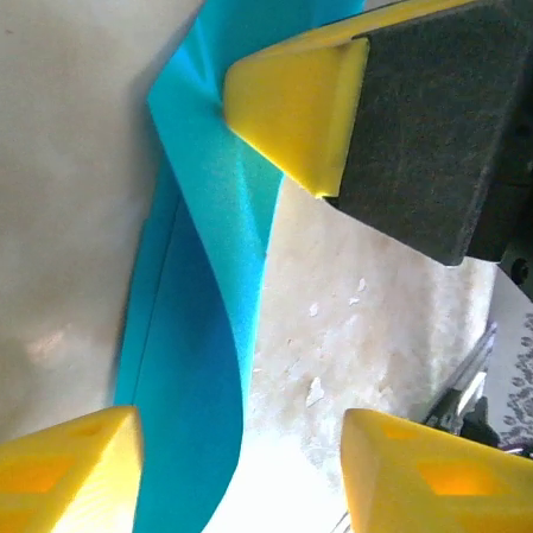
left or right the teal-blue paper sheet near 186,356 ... left
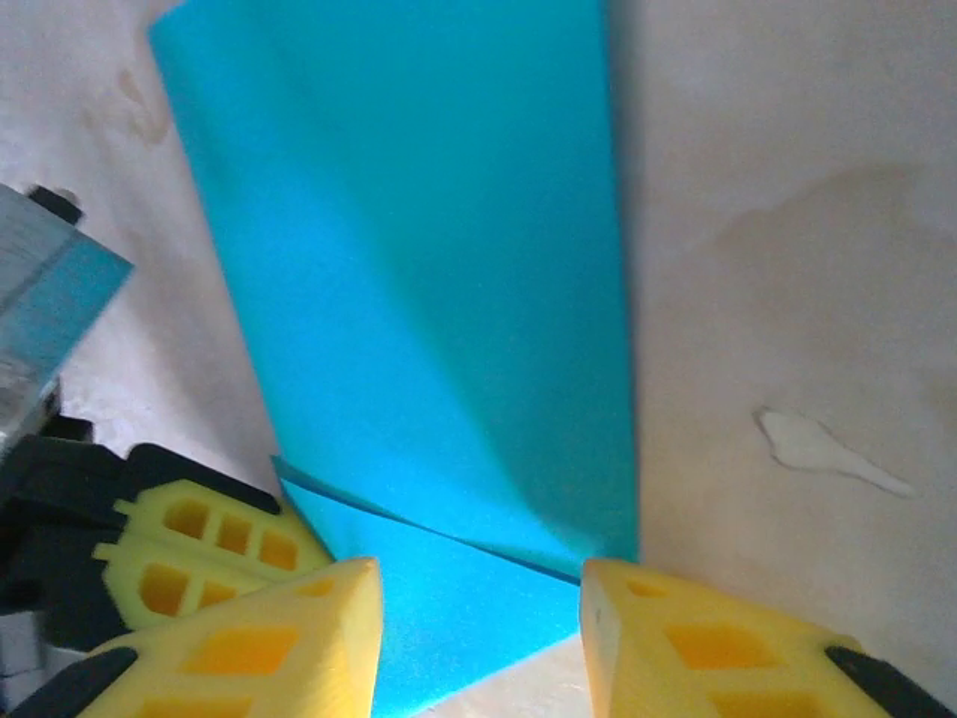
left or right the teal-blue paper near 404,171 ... left
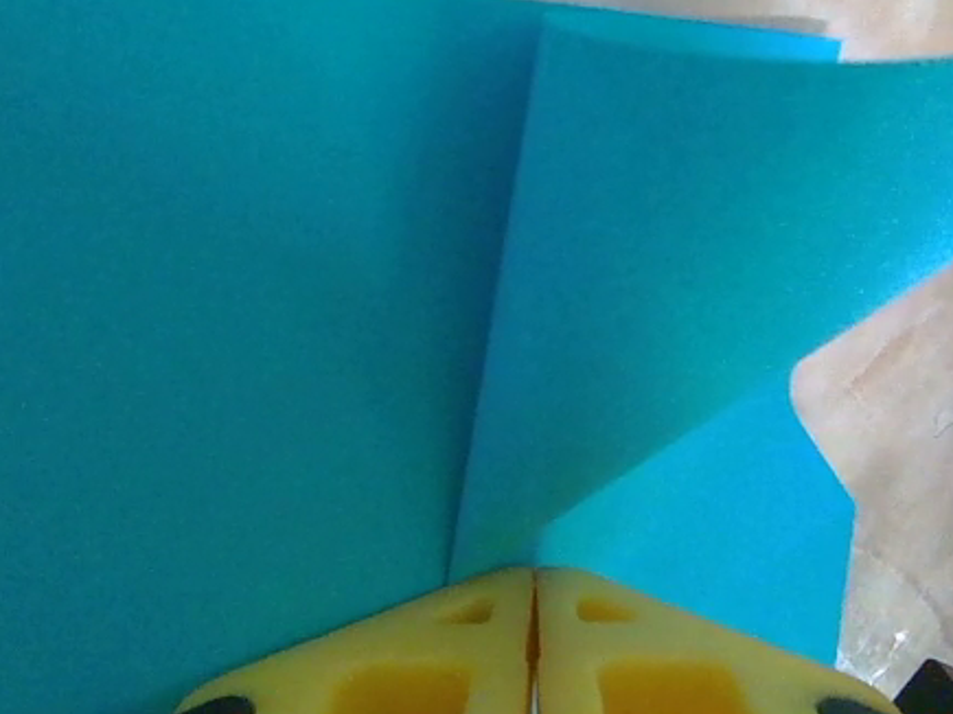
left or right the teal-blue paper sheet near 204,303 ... left
